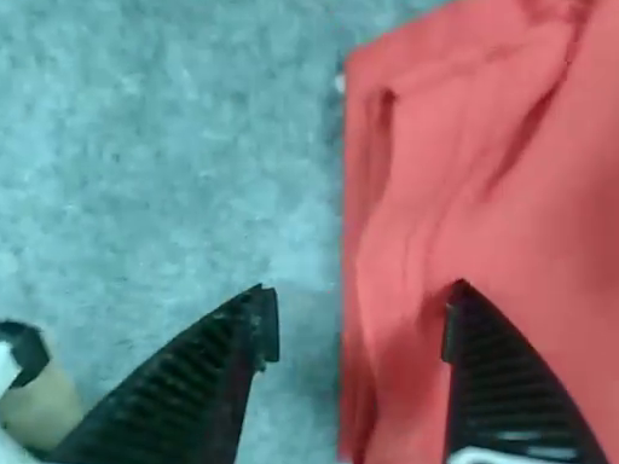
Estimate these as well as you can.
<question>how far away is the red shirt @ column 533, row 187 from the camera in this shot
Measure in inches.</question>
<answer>4.4 in</answer>
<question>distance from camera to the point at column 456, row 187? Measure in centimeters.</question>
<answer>11.1 cm</answer>
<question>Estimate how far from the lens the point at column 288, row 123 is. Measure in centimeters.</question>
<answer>11.0 cm</answer>
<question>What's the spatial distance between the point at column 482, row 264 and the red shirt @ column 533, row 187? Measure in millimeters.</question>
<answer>20 mm</answer>
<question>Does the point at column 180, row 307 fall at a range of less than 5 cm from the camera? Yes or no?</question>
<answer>no</answer>
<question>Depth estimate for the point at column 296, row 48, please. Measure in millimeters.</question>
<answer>102 mm</answer>
